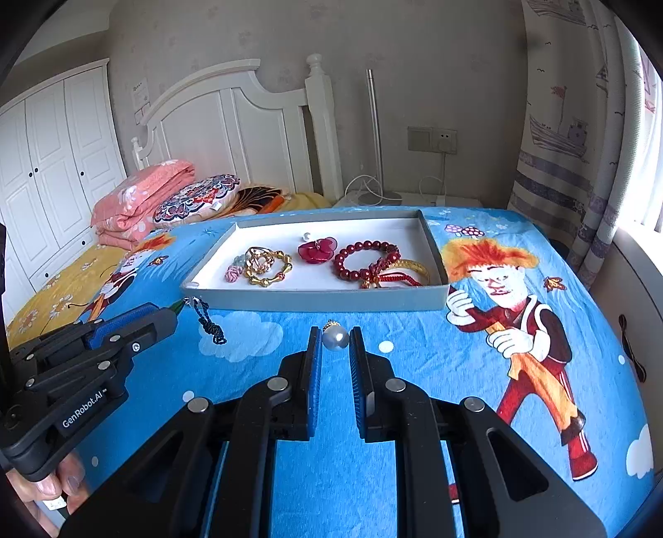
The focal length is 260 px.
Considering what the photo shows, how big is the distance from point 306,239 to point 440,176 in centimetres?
67.6

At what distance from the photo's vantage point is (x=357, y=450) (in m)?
0.140

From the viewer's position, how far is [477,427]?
0.052 m

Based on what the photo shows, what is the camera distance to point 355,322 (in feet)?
0.768

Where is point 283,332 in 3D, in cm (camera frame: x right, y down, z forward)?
(-4.7, 5.5, 23.4)

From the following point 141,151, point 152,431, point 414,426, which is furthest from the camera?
point 141,151

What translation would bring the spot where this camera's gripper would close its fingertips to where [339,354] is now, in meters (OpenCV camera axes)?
(0.004, 0.031, 0.079)

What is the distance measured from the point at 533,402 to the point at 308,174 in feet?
3.261

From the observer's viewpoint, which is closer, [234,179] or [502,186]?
[502,186]

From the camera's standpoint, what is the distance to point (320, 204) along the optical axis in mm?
889

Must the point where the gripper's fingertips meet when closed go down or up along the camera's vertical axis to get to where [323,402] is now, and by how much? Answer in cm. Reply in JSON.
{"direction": "down", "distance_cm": 6.0}

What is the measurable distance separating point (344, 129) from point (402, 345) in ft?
2.823

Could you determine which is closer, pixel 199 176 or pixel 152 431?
pixel 152 431

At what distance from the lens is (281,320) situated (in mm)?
248

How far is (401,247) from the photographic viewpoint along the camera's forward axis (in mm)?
320

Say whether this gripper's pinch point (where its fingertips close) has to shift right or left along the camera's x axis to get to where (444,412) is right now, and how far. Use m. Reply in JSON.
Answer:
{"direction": "right", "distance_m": 0.034}

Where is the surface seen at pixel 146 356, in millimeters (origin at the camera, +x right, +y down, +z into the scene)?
(-209, 93, 218)

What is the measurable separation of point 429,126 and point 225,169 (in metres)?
0.923

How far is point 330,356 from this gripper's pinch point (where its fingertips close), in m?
0.085

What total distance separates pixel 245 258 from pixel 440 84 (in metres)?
0.811

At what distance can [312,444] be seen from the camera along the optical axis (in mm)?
147

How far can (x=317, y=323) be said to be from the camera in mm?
240

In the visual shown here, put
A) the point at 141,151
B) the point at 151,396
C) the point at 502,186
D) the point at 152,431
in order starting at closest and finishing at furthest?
the point at 152,431 < the point at 151,396 < the point at 502,186 < the point at 141,151

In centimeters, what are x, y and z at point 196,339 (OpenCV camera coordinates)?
(-14.4, 7.0, 23.5)

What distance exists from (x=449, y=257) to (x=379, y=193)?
605 mm

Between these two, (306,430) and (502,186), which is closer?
(306,430)

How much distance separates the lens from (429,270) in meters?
0.267
